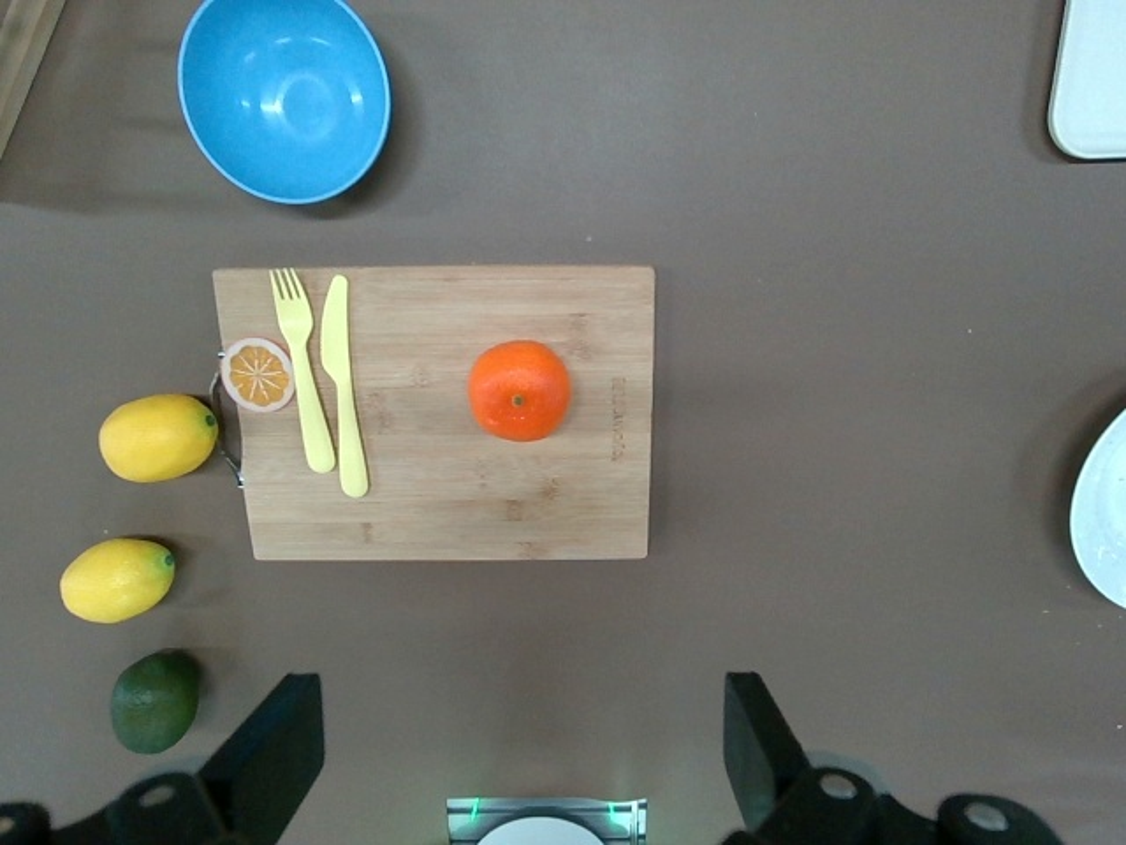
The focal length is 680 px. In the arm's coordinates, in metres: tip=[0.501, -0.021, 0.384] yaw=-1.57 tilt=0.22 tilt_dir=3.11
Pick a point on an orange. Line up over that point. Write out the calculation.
Orange: pixel (518, 379)
Where the gripper would land: (556, 374)
Error right in the image ~ -0.026 m
Error up in the image ~ 0.000 m
Image right, in the arm's axes = (cos(yaw), sin(yaw)) = (cos(-1.57), sin(-1.57)) = (0.001, -1.000)
Image up, in the arm's axes = (-sin(yaw), cos(yaw)) = (1.000, 0.001)
Move = error right * image right + error up * image up = -0.026 * (0.001, -1.000) + 0.000 * (1.000, 0.001) = (0.000, 0.026) m
Goal = tip + move = (0.501, -0.021) + (0.000, 0.026) = (0.501, 0.005) m
Distance to move = sqrt(0.000**2 + 0.026**2) = 0.026 m
Already lined up (within 0.02 m)? 0.026 >= 0.02, so no
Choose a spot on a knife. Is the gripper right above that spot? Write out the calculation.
Knife: pixel (335, 321)
Where the gripper would land: (556, 374)
Error right in the image ~ -0.166 m
Error up in the image ~ 0.035 m
Image right, in the arm's axes = (cos(yaw), sin(yaw)) = (cos(-1.57), sin(-1.57)) = (0.001, -1.000)
Image up, in the arm's axes = (-sin(yaw), cos(yaw)) = (1.000, 0.001)
Move = error right * image right + error up * image up = -0.166 * (0.001, -1.000) + 0.035 * (1.000, 0.001) = (0.035, 0.166) m
Goal = tip + move = (0.501, -0.021) + (0.035, 0.166) = (0.536, 0.145) m
Distance to move = sqrt(0.035**2 + 0.166**2) = 0.170 m
Lined up (within 0.02 m)? 0.170 >= 0.02, so no
